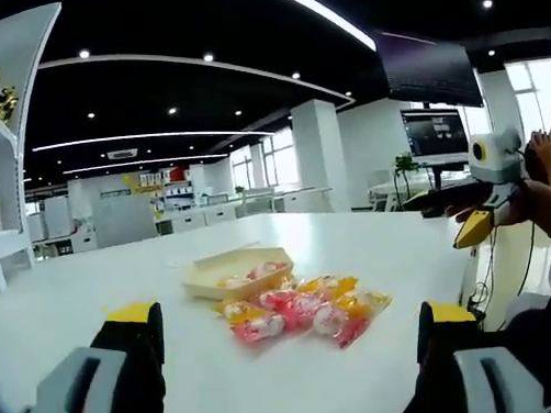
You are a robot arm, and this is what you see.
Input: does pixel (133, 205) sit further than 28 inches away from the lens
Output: yes
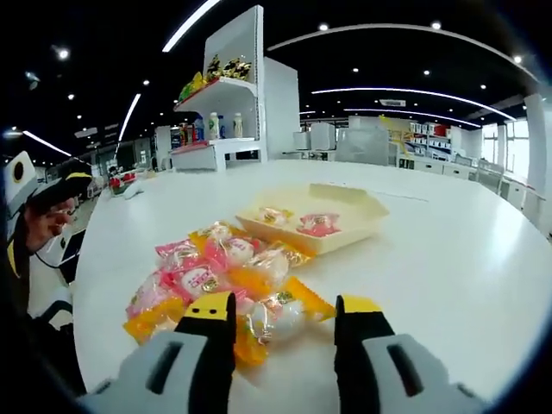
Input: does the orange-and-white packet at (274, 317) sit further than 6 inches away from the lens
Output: no
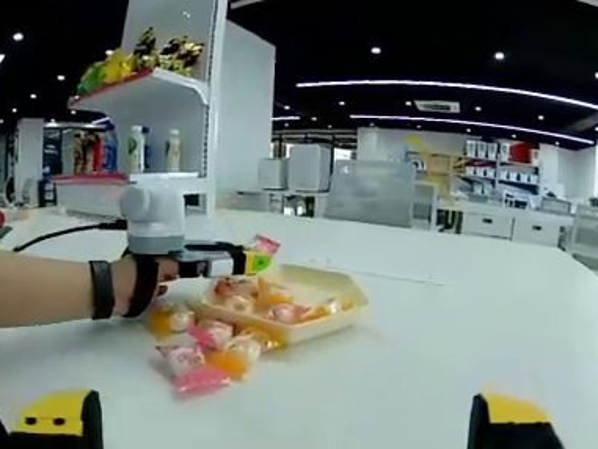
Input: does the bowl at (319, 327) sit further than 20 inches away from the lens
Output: no
